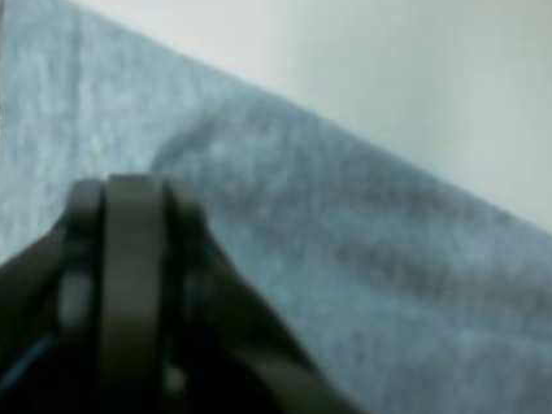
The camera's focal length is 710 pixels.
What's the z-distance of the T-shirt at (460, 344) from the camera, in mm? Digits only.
228

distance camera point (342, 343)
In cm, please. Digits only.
21.2

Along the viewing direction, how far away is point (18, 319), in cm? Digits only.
8.5

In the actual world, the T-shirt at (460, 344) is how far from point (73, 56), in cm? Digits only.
14.3

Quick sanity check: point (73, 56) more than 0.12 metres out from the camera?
yes

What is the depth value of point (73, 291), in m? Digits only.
0.094

